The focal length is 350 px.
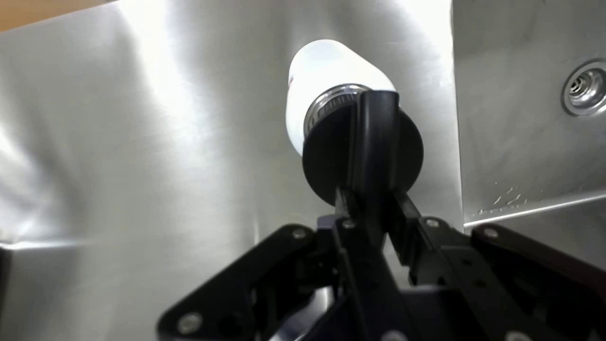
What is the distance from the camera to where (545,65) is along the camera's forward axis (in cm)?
70.4

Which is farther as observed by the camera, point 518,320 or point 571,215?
point 571,215

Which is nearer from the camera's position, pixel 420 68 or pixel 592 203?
pixel 420 68

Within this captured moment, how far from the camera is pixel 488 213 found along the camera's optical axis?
0.856 m

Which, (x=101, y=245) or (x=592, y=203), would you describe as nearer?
(x=101, y=245)

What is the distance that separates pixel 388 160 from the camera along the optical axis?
15.9 cm

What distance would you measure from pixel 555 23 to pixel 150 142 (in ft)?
2.499

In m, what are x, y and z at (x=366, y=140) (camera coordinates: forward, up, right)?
(0.158, 0.014, 0.028)

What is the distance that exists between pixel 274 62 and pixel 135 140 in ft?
0.736

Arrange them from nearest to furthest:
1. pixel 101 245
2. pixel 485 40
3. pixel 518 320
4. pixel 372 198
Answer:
1. pixel 518 320
2. pixel 372 198
3. pixel 101 245
4. pixel 485 40

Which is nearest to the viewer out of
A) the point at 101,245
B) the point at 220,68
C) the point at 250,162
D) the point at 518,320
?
the point at 518,320

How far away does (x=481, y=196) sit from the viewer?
0.834 metres

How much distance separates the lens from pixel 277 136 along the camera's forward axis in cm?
48.6

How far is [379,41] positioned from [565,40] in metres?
0.495

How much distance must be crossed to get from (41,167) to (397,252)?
1.798 feet

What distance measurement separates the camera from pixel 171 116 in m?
0.472

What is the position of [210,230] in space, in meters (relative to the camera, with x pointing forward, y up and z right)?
(0.552, -0.093, -0.151)

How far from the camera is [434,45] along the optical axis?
440mm

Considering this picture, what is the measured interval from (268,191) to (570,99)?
679 millimetres

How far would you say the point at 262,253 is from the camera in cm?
10.9

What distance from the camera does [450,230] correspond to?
0.125m

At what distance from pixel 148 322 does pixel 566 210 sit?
0.962 meters

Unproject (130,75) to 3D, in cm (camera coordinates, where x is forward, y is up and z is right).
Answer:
(44.7, 12.4, -22.5)
